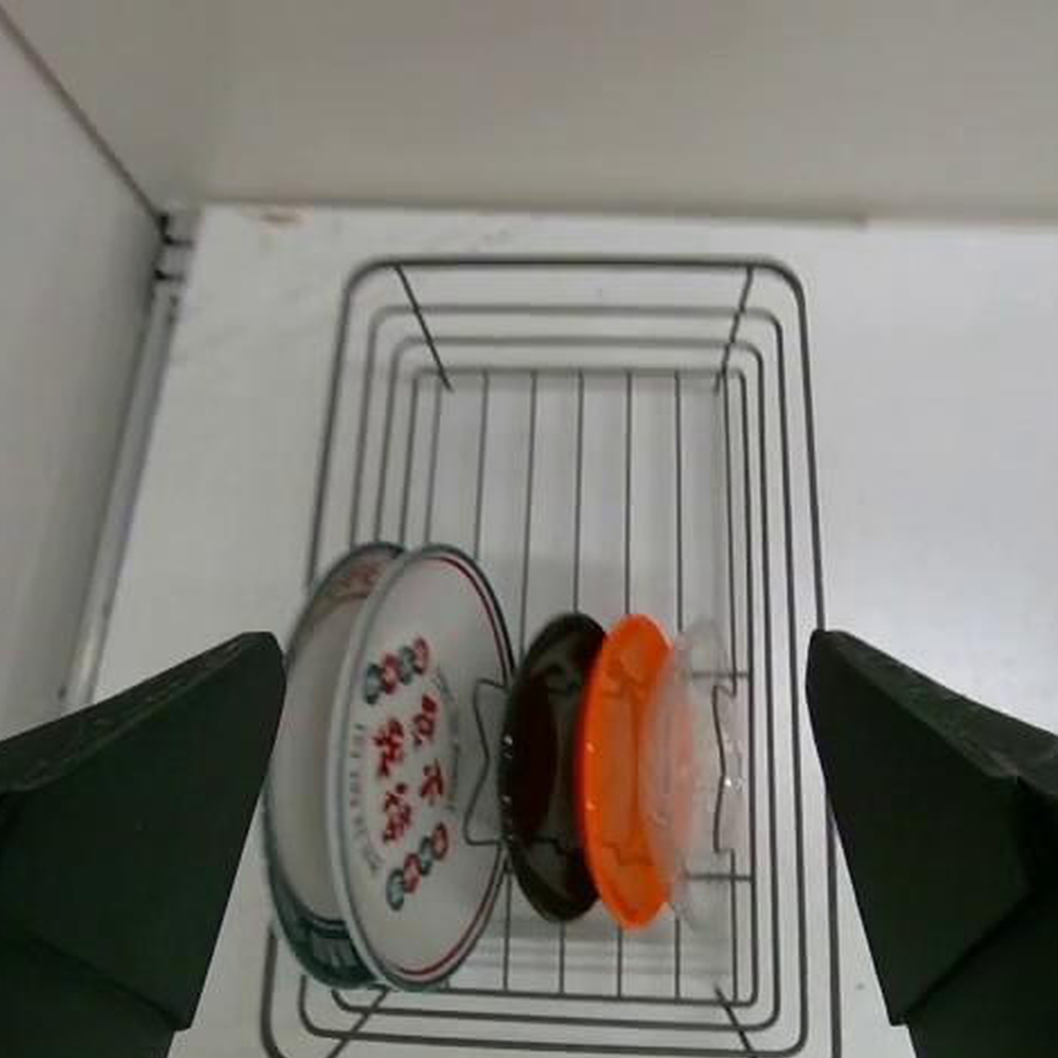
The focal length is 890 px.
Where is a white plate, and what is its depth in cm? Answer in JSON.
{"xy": [418, 856], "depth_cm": 41.5}
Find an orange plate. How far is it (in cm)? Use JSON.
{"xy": [635, 653], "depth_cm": 43.0}
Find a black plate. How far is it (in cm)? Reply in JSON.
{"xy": [549, 689], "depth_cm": 40.4}
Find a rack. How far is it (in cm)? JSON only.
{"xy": [589, 422], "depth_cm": 57.1}
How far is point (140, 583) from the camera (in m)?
0.554
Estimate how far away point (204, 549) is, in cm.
55.9
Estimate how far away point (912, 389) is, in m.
0.568
